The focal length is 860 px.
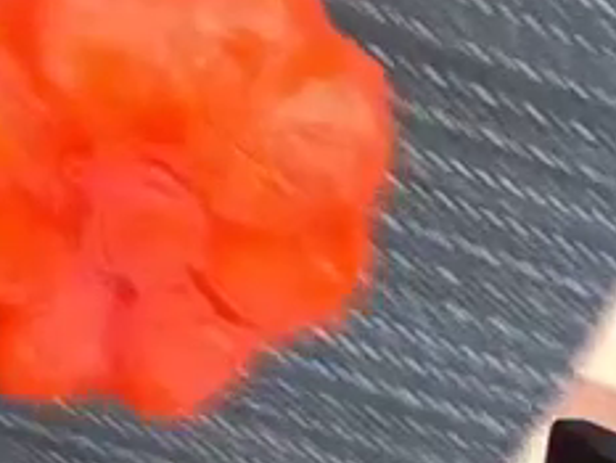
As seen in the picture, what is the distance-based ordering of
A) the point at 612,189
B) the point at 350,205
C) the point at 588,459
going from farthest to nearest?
the point at 612,189 > the point at 350,205 > the point at 588,459

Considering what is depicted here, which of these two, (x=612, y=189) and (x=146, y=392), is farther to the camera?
(x=612, y=189)

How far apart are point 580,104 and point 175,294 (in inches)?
3.65

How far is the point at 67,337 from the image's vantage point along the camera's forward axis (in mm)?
124

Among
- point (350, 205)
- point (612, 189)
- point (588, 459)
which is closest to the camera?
point (588, 459)

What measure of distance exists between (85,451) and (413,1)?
0.390 feet

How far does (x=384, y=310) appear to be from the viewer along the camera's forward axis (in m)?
0.186

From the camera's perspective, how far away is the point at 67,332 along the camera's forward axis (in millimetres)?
123

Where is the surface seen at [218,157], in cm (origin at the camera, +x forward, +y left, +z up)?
(11.9, 1.3, 1.0)

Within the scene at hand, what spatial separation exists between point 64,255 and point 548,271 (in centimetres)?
10.8

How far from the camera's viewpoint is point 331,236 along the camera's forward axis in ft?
0.417

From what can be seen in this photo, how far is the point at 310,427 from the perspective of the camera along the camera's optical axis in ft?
0.640

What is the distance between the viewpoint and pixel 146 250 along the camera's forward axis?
0.122 meters

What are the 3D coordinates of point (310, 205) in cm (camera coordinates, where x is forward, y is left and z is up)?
(12.4, 0.0, 0.4)

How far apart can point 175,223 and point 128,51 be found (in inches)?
0.97

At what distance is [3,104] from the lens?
113 millimetres

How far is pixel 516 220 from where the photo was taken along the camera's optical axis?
18.2cm

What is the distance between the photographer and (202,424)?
192 millimetres

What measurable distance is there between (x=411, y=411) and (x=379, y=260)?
1.52 inches

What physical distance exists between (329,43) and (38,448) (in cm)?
12.0

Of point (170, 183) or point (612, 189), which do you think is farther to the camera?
point (612, 189)

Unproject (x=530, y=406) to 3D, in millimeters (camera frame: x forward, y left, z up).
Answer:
(199, -49, -40)

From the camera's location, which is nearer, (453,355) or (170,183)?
(170,183)
